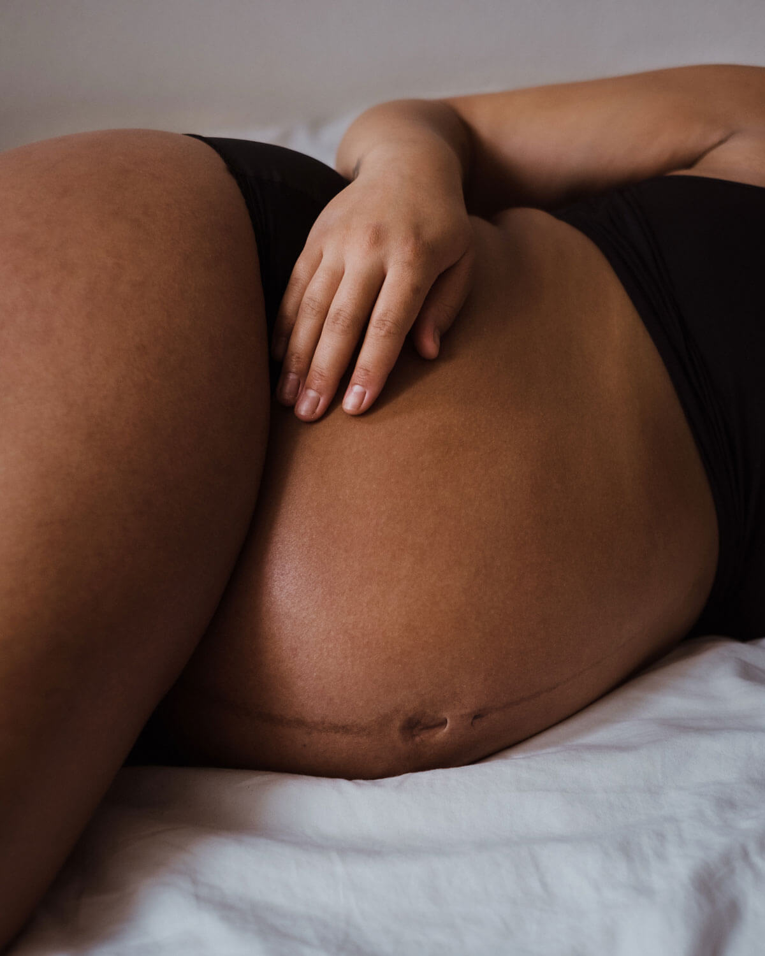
<question>How far from the camera would you say point (59, 647) is? Round it.</question>
<answer>43 centimeters</answer>
<question>please estimate depth for the black underwear at (276, 210)
Round it.</question>
<answer>58 centimeters</answer>
<question>How far is point (738, 434) from me, looking through this camera? Round it.</question>
<answer>61 centimeters</answer>
<question>please estimate depth for point (646, 155)
Round it.</question>
<answer>75 centimeters</answer>
<question>What distance is there between point (646, 155) and the black underwear at (276, 210)? Round it.</question>
<answer>33 centimeters</answer>
